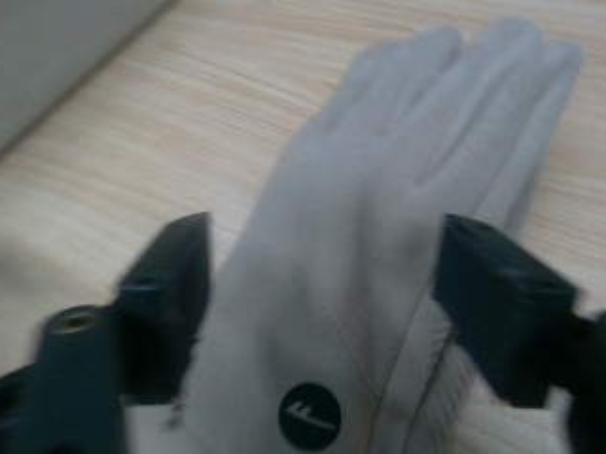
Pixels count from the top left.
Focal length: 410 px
Q1. Does pixel (542, 381) lie farther from the camera than the glove at (375, 218)? Answer in JSON.
A1. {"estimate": false}

Q2. checking depth order, pixel (161, 246) or pixel (247, 50) nearer the camera? Answer in JSON.
A2. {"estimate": "pixel (161, 246)"}

Q3. Which has the larger depth value, pixel (35, 110) or pixel (254, 383)? Answer in JSON.
A3. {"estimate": "pixel (35, 110)"}

Q4. does the camera sit more than 60 millimeters from pixel (368, 292)
Answer in JSON.
A4. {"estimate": true}

